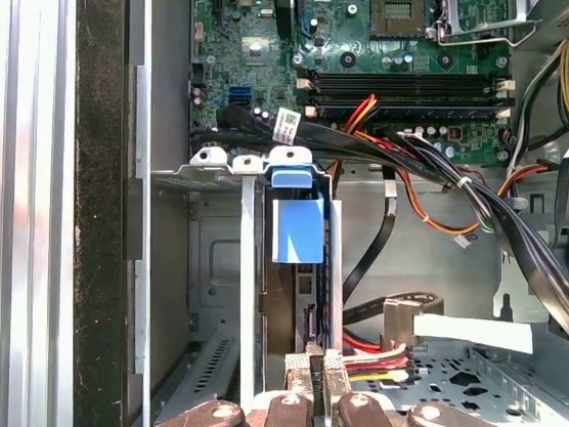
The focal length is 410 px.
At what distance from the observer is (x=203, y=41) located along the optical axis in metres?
0.31

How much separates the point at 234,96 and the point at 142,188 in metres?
0.17

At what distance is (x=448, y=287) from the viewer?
325 mm

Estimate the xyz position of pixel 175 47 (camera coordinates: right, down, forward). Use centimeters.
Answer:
(-7.2, -11.0, 26.7)

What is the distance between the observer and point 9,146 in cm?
33.0

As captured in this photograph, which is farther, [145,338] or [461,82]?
[461,82]

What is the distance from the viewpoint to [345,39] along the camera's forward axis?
308 mm

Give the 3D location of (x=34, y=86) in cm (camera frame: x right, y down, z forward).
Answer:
(-20.4, -10.4, 32.9)

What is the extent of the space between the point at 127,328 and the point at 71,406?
0.04 m

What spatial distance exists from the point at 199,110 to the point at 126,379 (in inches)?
8.19

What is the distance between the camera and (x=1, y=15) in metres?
0.33

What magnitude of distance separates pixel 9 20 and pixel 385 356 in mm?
379

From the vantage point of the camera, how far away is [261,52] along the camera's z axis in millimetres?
309

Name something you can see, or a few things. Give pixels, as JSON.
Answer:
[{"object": "disk wire", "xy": [377, 356]}]

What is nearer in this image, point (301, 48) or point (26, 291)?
point (301, 48)

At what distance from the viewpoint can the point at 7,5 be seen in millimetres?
329

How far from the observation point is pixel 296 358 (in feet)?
0.49
